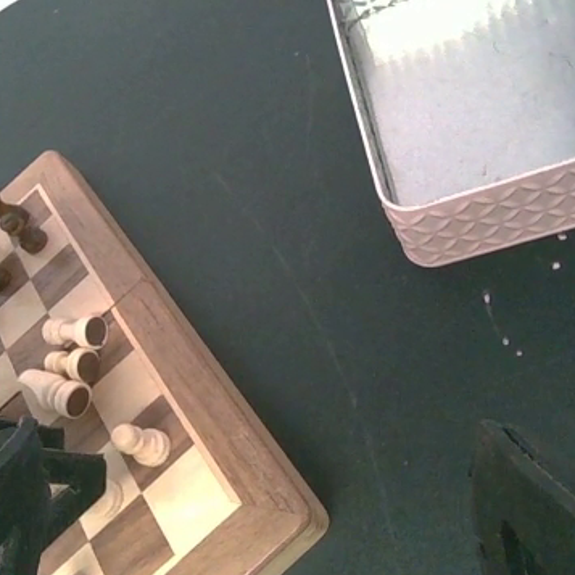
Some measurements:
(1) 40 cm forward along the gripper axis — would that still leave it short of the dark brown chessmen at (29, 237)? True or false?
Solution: false
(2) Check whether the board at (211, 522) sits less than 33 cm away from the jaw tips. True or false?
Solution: true
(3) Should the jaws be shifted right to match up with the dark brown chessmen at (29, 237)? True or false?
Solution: false
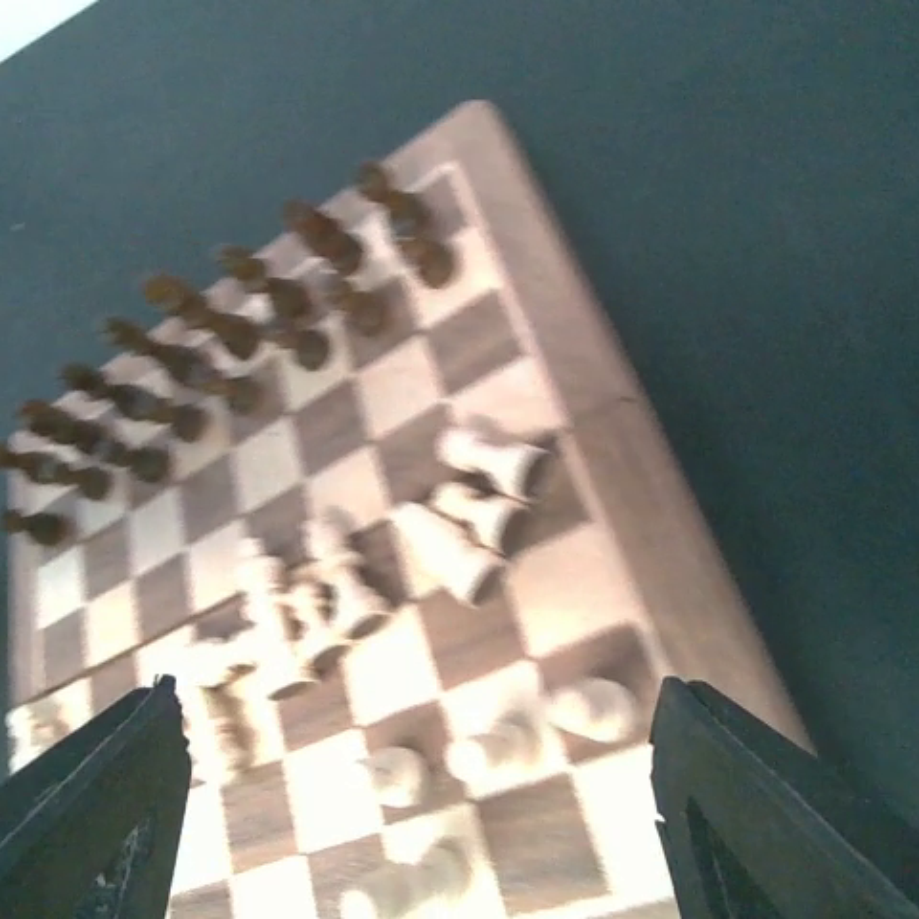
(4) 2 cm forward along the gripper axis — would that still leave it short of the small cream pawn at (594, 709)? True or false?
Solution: true
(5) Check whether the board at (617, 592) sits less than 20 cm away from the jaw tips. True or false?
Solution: true
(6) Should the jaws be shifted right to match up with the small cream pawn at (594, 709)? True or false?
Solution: true
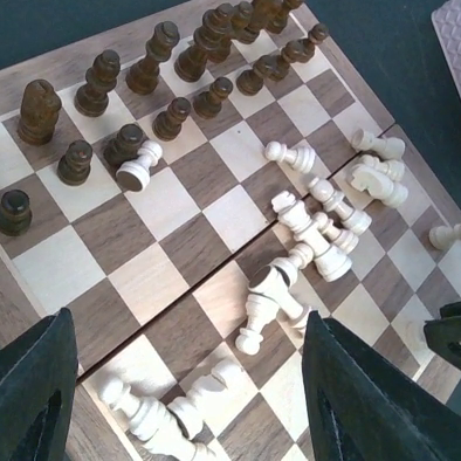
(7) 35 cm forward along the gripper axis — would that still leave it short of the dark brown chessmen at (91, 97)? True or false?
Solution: false
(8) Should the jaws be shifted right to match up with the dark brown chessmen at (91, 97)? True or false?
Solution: false
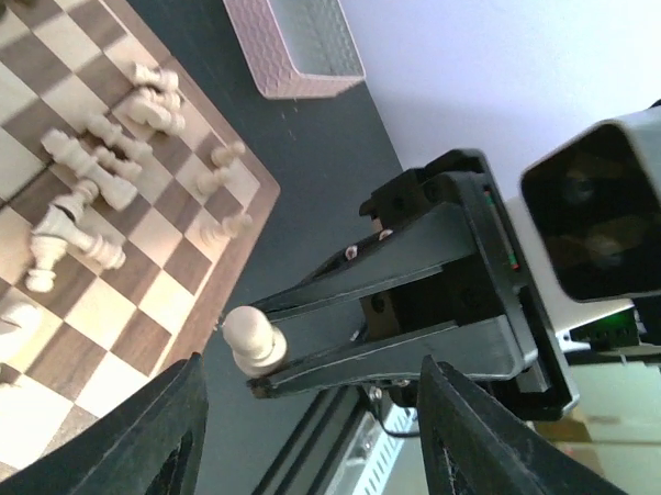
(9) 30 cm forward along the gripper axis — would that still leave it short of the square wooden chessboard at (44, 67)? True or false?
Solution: false
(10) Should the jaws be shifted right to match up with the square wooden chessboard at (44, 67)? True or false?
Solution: false
